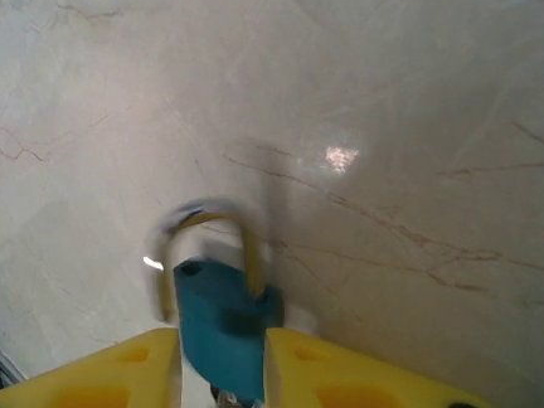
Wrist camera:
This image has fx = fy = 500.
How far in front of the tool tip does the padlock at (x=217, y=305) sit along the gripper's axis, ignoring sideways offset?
0.008 meters.
